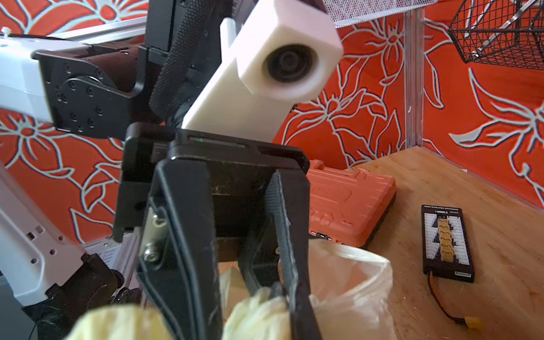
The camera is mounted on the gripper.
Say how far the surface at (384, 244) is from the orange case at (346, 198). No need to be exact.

about 0.10 meters

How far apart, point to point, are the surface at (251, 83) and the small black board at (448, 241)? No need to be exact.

about 0.46 meters

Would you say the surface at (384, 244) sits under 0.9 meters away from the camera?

yes

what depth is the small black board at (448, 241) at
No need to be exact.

about 0.44 meters

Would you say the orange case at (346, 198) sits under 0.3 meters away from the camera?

no

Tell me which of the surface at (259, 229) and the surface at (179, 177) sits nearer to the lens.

the surface at (179, 177)

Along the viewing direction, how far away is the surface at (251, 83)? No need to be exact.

about 0.12 meters

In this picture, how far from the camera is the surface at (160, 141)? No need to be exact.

about 0.13 meters

